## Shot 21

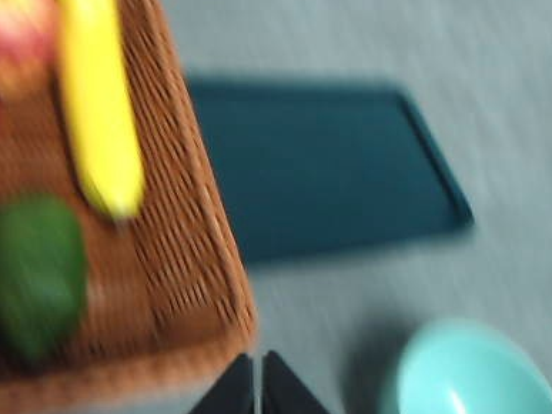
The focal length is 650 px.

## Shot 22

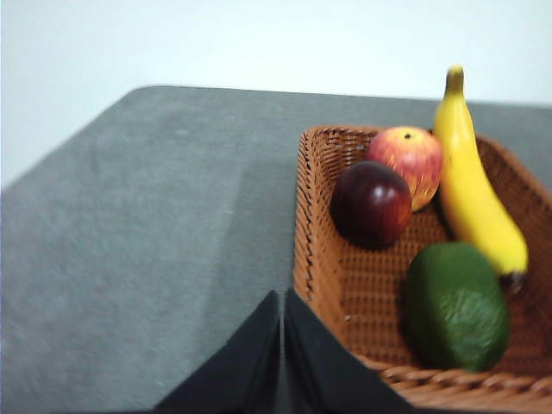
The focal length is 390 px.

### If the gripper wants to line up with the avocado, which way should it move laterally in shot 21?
left

